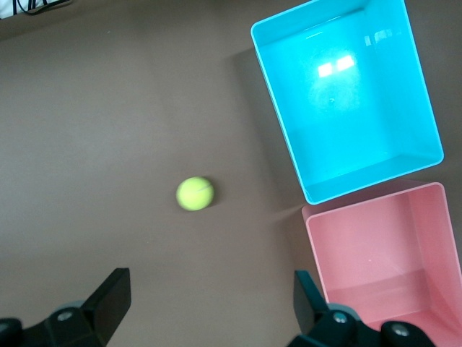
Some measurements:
Query: Hey, how wide's the yellow-green tennis ball in mm?
Result: 74 mm.
Query: How long would a straight line from the pink bin near column 384, row 249 to the blue bin near column 339, row 59 be in mm?
Result: 400 mm.
Query: What distance separates the pink bin near column 384, row 249 from the camera in mm?
Result: 585 mm.
